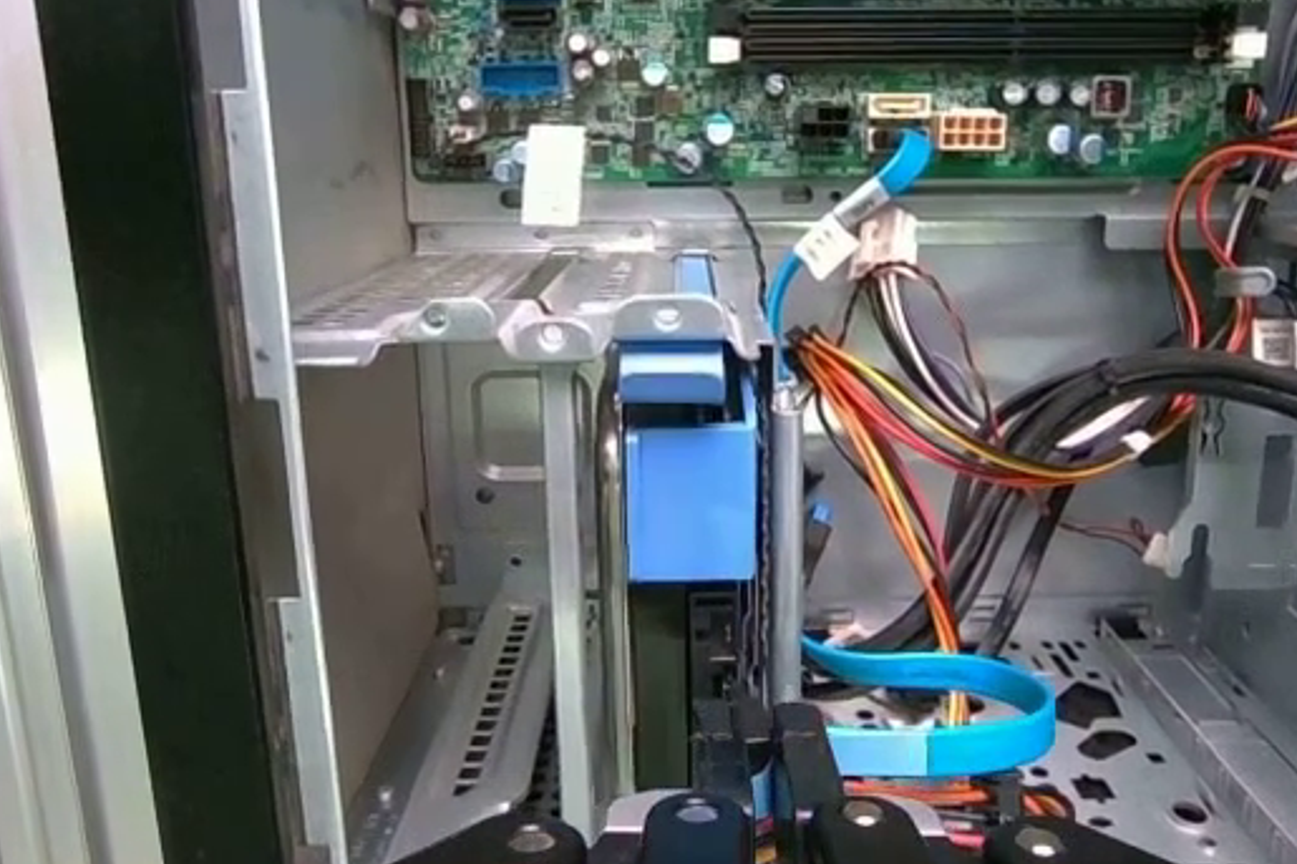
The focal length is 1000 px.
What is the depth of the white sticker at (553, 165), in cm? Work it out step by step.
True span: about 2.4 cm
Edges: (549, 224), (556, 126)
Span in pixels = sqrt((556 - 549)^2 + (224 - 126)^2) = 98 px
Depth = focal length * true span / span in pixels = 1000 * 2.4 / 98 = 24.5 cm
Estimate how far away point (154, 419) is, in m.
0.142
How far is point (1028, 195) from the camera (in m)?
0.301
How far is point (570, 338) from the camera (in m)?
0.155
